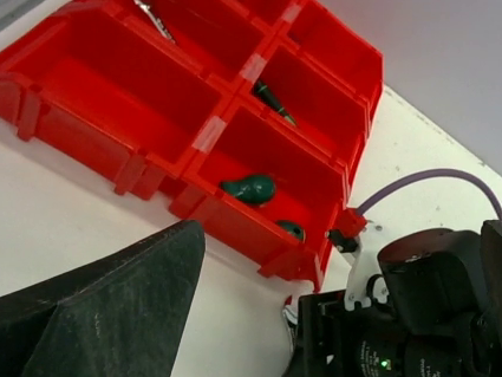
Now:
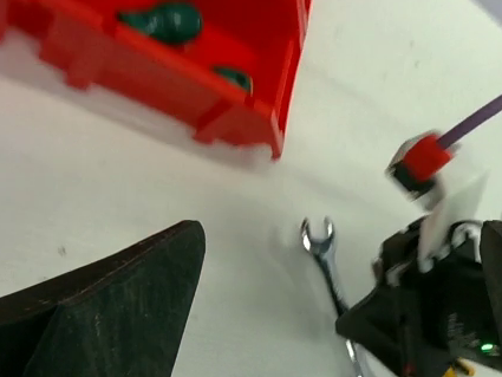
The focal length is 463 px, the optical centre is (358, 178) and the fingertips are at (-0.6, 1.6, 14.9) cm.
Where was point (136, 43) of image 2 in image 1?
[229, 202]
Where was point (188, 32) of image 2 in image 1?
[264, 197]
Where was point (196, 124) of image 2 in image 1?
[261, 262]
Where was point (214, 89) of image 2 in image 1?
[276, 236]
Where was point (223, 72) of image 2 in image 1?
[285, 225]
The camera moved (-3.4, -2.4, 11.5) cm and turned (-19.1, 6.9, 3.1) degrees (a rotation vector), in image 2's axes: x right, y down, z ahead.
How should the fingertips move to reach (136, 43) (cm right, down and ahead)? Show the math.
In image 1: (229, 202)
Lens distortion: small, but the shift is too small to rely on once the turn is undone
Depth ~ 25.4 cm
Right of the camera ~ -12.3 cm
Down from the camera ~ -7.5 cm
Offset = (right, down, depth) - fingertips = (-12.3, -7.5, 25.4) - (-0.6, 1.6, 14.9) = (-11.7, -9.1, 10.5) cm
Between the fingers? no
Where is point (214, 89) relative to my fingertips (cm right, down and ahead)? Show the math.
In image 1: (276, 236)
Lens distortion: small
Without the rotation = (276, 236) rotated by (19.1, -6.9, -3.1) degrees = (214, 85)
Shift in y = 85 - 89 = -4 px, too small to triangulate
Depth ~ 28.4 cm
Right of the camera = (x - centre x) * depth / focal length = (214 - 358) * 28.4 / 463 = -8.8 cm
Down from the camera = (y - centre y) * depth / focal length = (89 - 178) * 28.4 / 463 = -5.5 cm
Offset = (right, down, depth) - fingertips = (-8.8, -5.5, 28.4) - (-0.6, 1.6, 14.9) = (-8.2, -7.1, 13.5) cm
Between the fingers? no
